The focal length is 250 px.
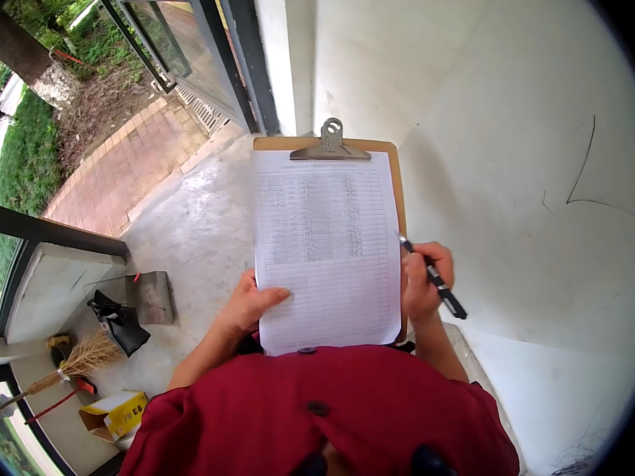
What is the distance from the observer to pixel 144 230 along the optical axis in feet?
4.836

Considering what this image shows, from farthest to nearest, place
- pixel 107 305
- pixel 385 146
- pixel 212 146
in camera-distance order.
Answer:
pixel 212 146 → pixel 107 305 → pixel 385 146

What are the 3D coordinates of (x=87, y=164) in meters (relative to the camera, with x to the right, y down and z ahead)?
(-3.530, -1.137, 2.371)

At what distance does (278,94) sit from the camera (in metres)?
1.146

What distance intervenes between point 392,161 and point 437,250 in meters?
0.168

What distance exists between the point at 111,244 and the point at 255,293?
156.1 cm

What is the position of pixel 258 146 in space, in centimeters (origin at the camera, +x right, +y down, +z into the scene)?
(-8.4, -13.2, 33.0)

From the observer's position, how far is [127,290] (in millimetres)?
1222

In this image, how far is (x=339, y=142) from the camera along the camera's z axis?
0.335 metres

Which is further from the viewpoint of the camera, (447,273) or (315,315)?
(315,315)

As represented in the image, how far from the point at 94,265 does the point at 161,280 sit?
19.32 inches

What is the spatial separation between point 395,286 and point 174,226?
62.17 inches

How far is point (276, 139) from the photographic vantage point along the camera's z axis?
33.0 centimetres

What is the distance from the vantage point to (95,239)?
3.546ft

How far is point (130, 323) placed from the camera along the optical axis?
3.082 ft

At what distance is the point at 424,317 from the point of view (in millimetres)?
293

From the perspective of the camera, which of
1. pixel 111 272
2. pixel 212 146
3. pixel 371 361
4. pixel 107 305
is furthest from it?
pixel 212 146

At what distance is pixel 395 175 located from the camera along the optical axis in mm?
363

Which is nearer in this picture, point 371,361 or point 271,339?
point 371,361

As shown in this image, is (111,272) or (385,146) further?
(111,272)

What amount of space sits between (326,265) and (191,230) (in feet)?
4.623

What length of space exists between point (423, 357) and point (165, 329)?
157.0 centimetres

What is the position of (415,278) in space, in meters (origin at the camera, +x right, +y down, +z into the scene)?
(0.118, 0.048, 0.275)
